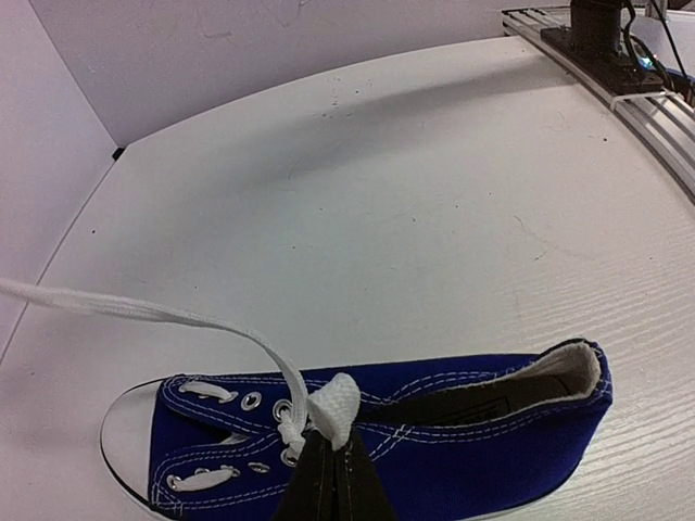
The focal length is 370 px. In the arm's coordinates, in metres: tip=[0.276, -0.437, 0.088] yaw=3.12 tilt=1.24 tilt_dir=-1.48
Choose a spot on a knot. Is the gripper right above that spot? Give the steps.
Knot: pixel (329, 423)
Spot straight below the gripper: (339, 441)
Gap right in the picture ≈ 0.003 m
Gap up in the picture ≈ -0.001 m
Picture right, in the arm's axes = (cos(yaw), sin(yaw)) = (cos(3.12), sin(3.12)) = (-1.000, 0.022)
Picture up, in the arm's axes = (-sin(yaw), cos(yaw)) = (-0.022, -1.000)
Move = gap right · picture right + gap up · picture up = 0.003 · (-1.000, 0.022) + (-0.001) · (-0.022, -1.000) = (-0.003, 0.001) m
New position = tip + move = (0.276, -0.437) + (-0.003, 0.001) = (0.273, -0.436) m
Distance to move = √((-0.003)² + 0.001²) = 0.003 m
Lined up (within 0.02 m)? 0.003 < 0.02, so yes
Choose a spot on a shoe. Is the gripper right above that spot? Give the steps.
Shoe: pixel (454, 439)
Spot straight below the gripper: (339, 441)
Gap right in the picture ≈ 0.031 m
Gap up in the picture ≈ 0.007 m
Picture right, in the arm's axes = (cos(yaw), sin(yaw)) = (cos(3.12), sin(3.12)) = (-1.000, 0.022)
Picture up, in the arm's axes = (-sin(yaw), cos(yaw)) = (-0.022, -1.000)
Move = gap right · picture right + gap up · picture up = 0.031 · (-1.000, 0.022) + 0.007 · (-0.022, -1.000) = (-0.031, -0.006) m
New position = tip + move = (0.276, -0.437) + (-0.031, -0.006) = (0.245, -0.443) m
Distance to move = √((-0.031)² + (-0.006)²) = 0.032 m
Lined up (within 0.02 m)? 0.032 ≥ 0.02, so no
